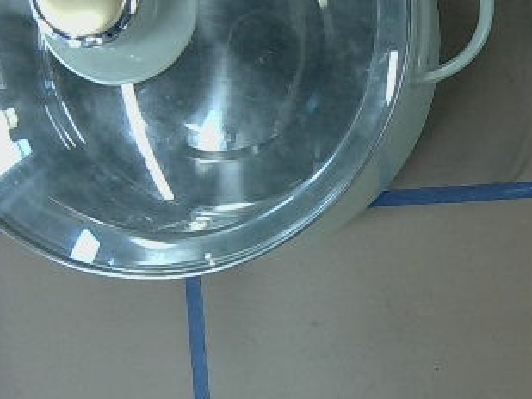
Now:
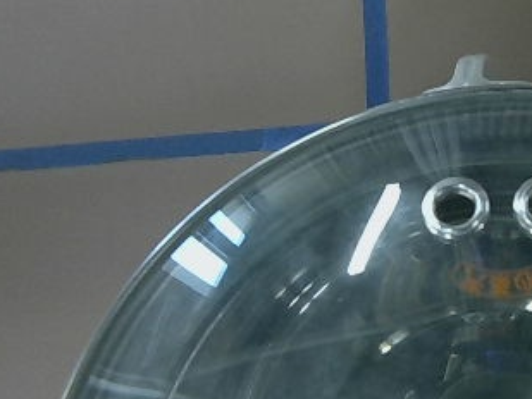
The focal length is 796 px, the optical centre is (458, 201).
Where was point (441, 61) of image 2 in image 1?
out of view
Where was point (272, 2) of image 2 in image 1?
out of view
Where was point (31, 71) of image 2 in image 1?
out of view
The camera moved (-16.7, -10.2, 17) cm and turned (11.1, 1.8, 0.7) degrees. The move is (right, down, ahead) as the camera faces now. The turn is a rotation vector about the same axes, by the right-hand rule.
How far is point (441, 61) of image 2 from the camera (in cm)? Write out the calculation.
Same point in image 1: out of view, so can't triangulate
Depth by eye ≈ 34.5 cm
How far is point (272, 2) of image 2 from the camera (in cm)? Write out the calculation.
Same point in image 1: out of view, so can't triangulate
Depth by eye ≈ 35.1 cm
